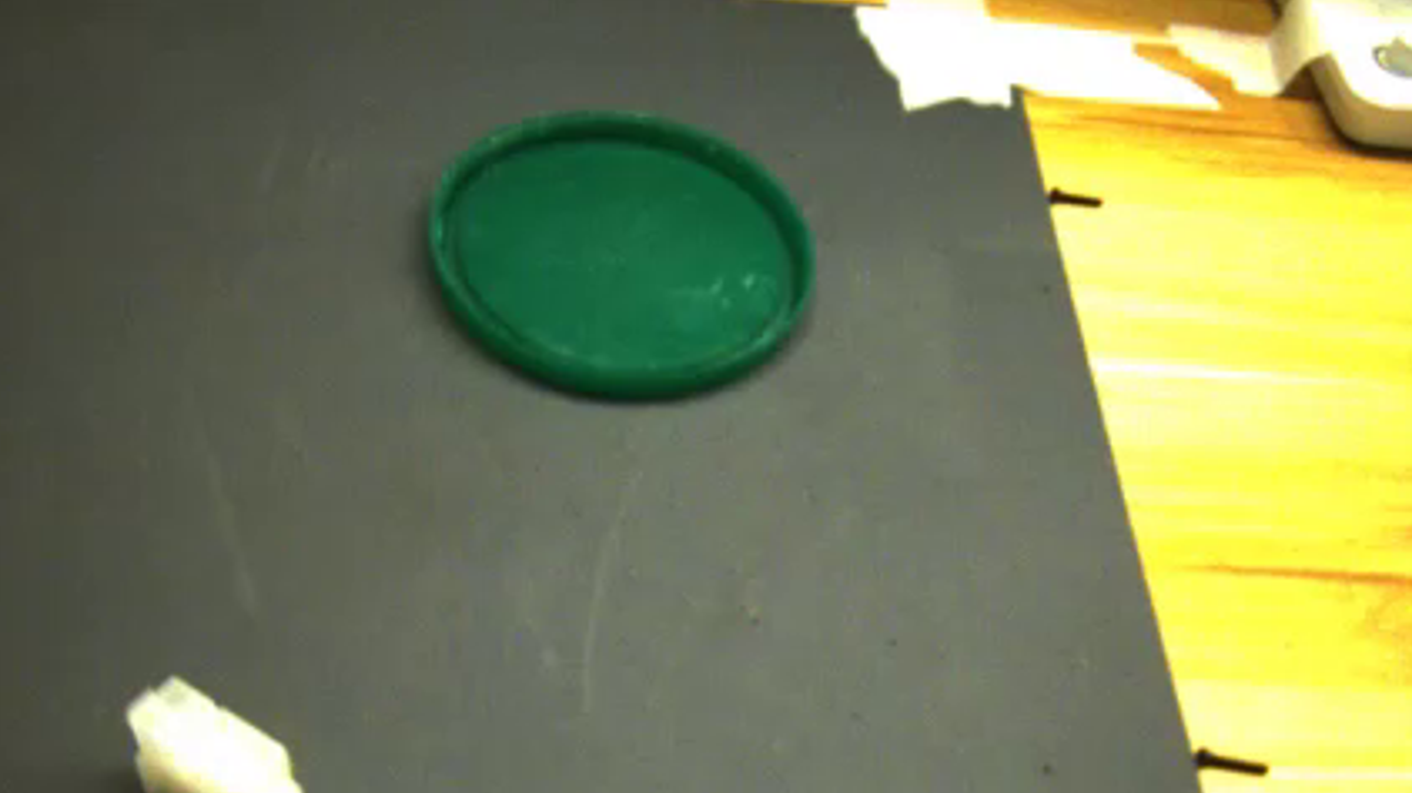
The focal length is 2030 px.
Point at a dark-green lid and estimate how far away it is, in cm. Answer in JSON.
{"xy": [620, 252], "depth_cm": 42.1}
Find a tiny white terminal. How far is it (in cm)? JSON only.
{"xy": [212, 777], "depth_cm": 30.4}
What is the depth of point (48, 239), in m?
0.417
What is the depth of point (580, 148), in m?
0.433
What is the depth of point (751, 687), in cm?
35.7
